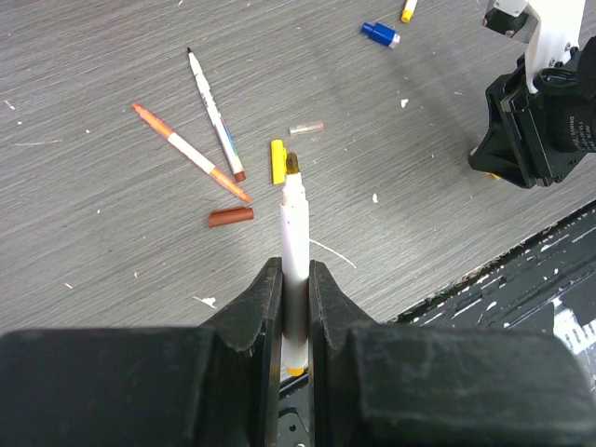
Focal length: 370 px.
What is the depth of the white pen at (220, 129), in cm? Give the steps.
Physical size ≈ 13.5 cm
Edges: (187, 49), (242, 180)
Apparent size = √((242 - 187)² + (180 - 49)²) = 142 px
Depth = focal length · physical size / apparent size = 370 · 13.5 / 142 = 35.2 cm
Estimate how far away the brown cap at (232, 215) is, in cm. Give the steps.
Physical size ≈ 4.1 cm
Edges: (208, 220), (253, 212)
Apparent size = √((253 - 208)² + (220 - 212)²) = 46 px
Depth = focal length · physical size / apparent size = 370 · 4.1 / 46 = 33.0 cm
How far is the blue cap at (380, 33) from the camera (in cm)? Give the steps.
Physical size ≈ 3.9 cm
Edges: (363, 25), (398, 42)
Apparent size = √((398 - 363)² + (42 - 25)²) = 39 px
Depth = focal length · physical size / apparent size = 370 · 3.9 / 39 = 37.0 cm
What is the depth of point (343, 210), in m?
0.362
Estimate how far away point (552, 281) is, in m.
0.398
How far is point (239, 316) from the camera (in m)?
0.087
